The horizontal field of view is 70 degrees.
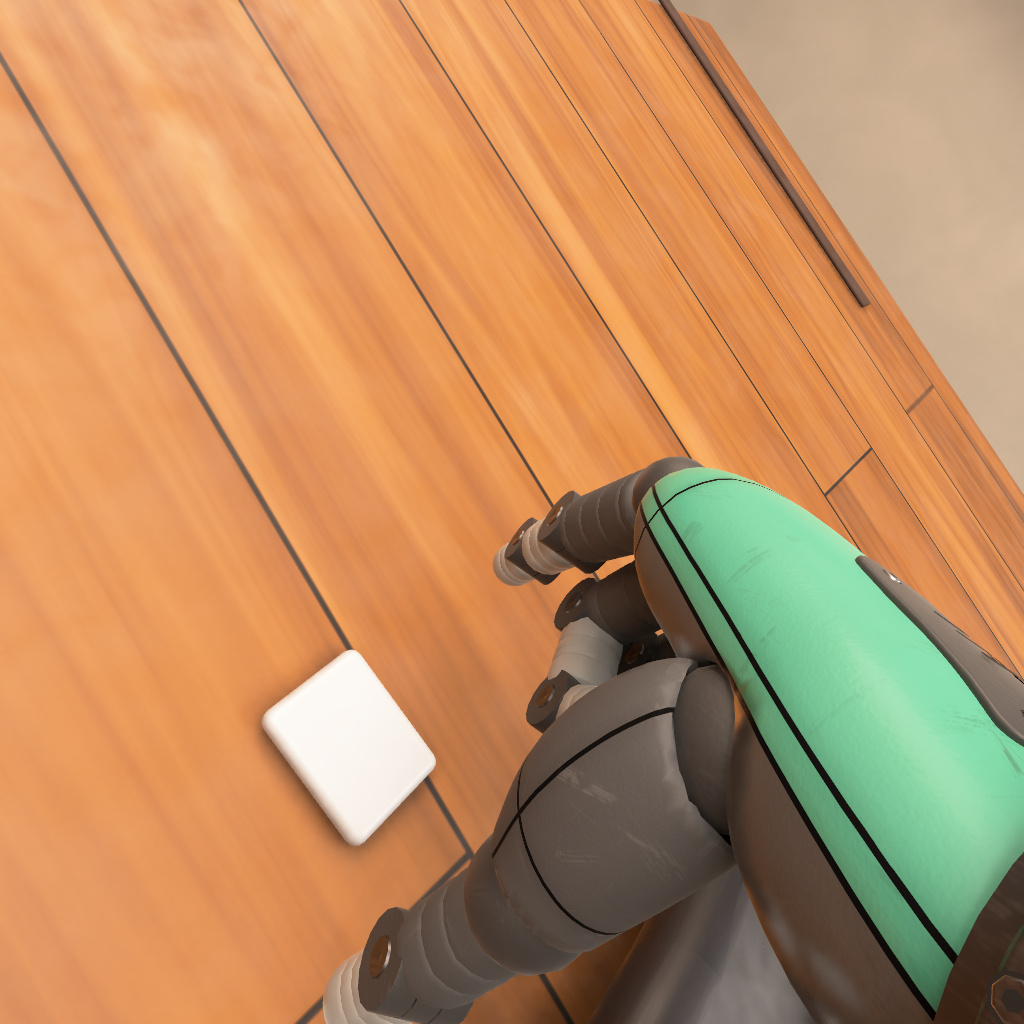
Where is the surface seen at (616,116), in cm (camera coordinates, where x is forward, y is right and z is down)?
(58.9, 8.4, -31.9)

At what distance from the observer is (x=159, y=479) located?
0.237 metres

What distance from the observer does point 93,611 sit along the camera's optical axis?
0.686ft

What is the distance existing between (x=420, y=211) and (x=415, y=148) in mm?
49

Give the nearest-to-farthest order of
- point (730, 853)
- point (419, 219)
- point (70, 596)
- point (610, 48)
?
1. point (730, 853)
2. point (70, 596)
3. point (419, 219)
4. point (610, 48)

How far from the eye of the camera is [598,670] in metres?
0.170

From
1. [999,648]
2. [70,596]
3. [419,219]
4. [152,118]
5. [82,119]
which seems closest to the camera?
[70,596]

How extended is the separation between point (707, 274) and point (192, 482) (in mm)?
449

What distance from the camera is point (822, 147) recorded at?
1.958m

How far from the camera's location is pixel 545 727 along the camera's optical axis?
6.41 inches

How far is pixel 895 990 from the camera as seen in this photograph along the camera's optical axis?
64mm

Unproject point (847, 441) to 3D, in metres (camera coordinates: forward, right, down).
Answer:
(0.595, 0.273, -0.057)

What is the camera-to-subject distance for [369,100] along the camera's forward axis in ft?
1.294

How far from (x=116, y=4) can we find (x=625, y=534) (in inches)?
13.18

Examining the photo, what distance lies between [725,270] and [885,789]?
581 mm

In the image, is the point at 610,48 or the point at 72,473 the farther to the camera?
the point at 610,48

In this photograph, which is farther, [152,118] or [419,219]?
[419,219]

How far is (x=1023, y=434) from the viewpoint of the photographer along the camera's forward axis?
189.0 centimetres

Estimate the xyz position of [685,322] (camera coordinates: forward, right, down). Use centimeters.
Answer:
(51.0, 12.1, -13.2)

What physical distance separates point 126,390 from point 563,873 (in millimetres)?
216

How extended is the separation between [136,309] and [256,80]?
6.32 inches

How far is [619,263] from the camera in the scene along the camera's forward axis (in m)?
0.488

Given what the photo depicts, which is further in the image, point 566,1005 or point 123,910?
point 566,1005
